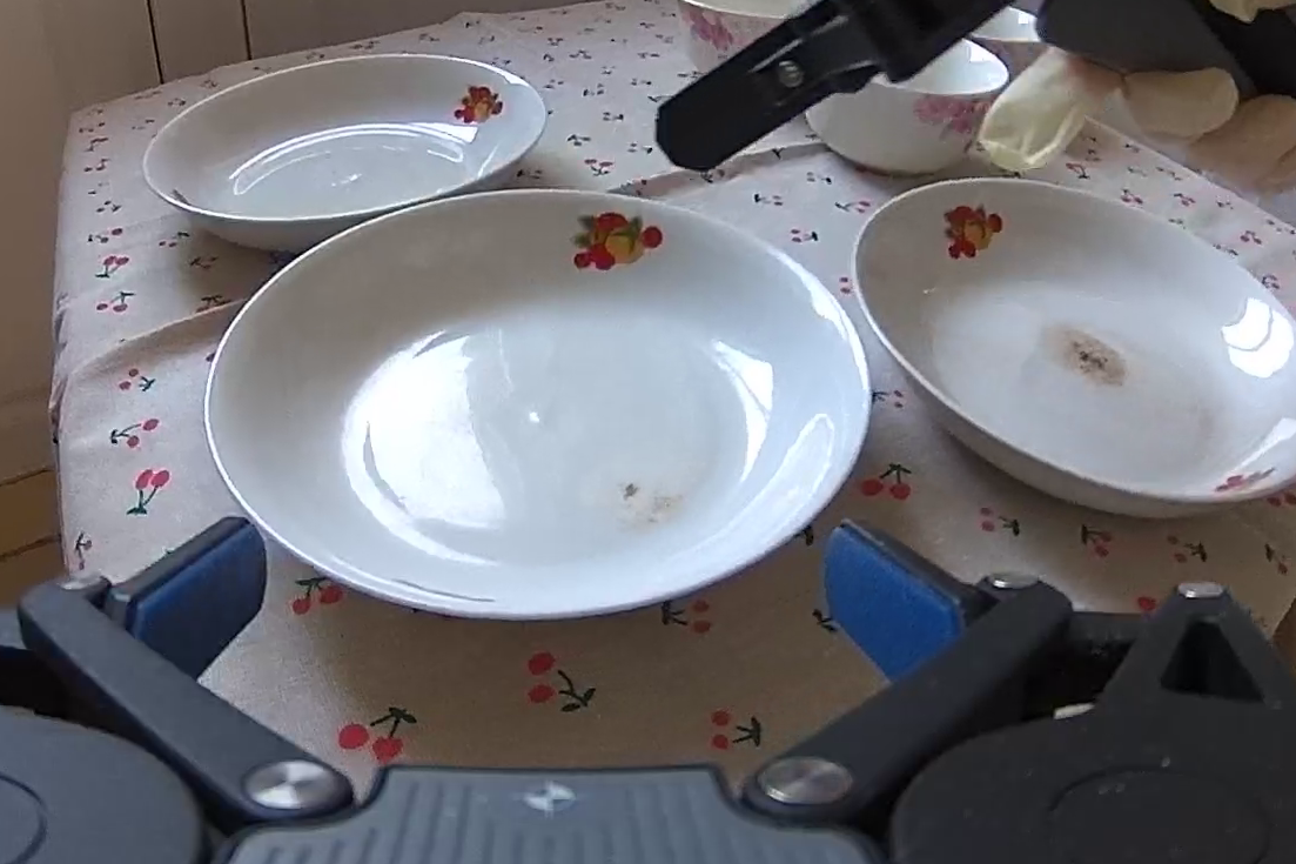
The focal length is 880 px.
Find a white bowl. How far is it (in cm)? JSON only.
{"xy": [509, 402], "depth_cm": 26.3}
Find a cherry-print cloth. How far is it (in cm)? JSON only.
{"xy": [724, 672], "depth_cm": 18.9}
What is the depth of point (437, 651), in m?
0.20
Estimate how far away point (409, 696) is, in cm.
18.5
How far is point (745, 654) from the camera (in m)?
0.19
